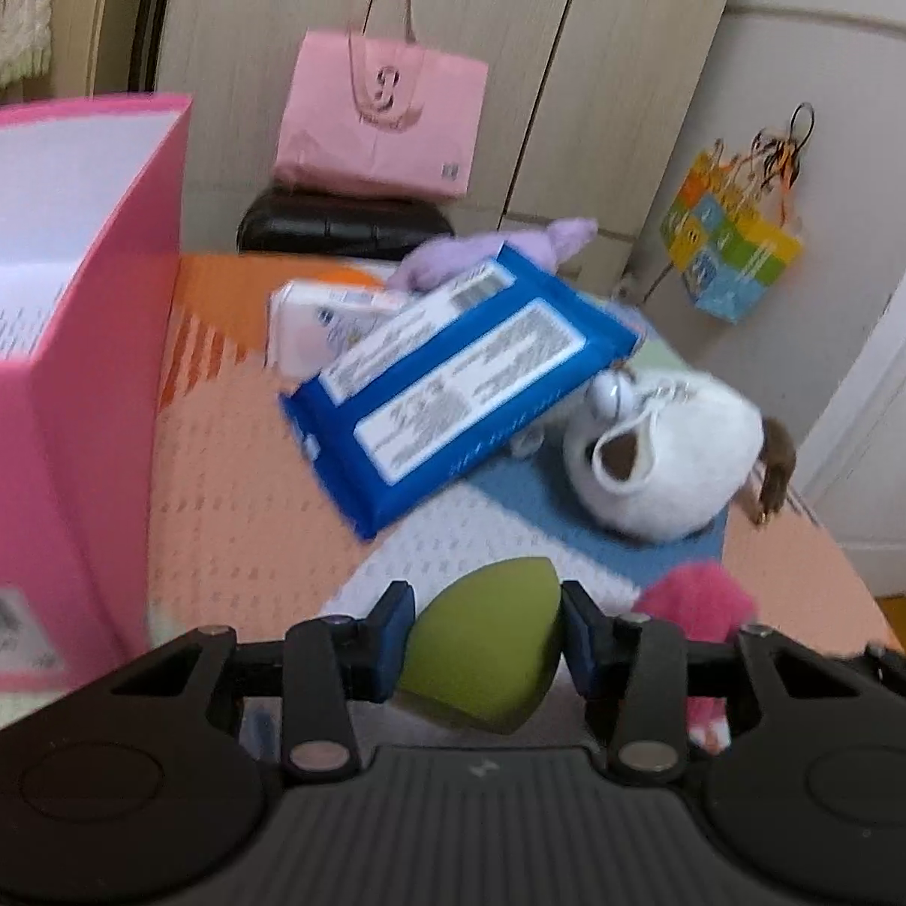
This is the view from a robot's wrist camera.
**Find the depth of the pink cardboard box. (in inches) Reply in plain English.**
That's 9.6 inches.

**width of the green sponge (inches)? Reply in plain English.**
It's about 1.4 inches across.

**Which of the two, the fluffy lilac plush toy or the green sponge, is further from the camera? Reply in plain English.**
The fluffy lilac plush toy is farther.

